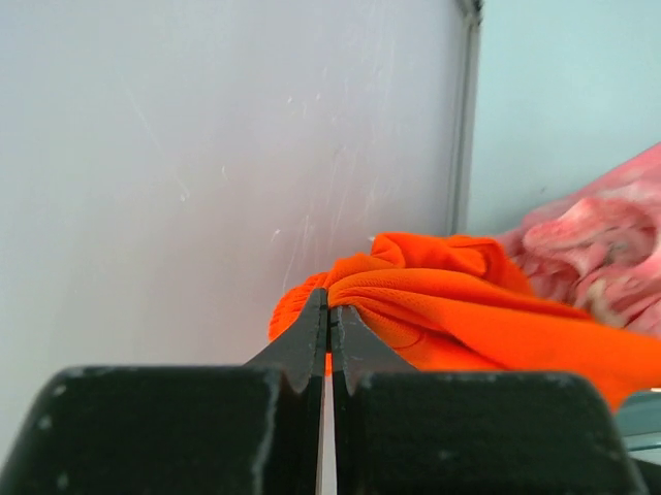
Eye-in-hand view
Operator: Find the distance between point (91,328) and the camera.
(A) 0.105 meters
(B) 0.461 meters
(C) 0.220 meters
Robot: C
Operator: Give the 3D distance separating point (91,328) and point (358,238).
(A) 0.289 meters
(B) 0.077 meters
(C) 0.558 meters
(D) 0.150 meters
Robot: A
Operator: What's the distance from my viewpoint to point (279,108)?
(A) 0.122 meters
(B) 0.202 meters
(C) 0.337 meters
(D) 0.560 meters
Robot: C
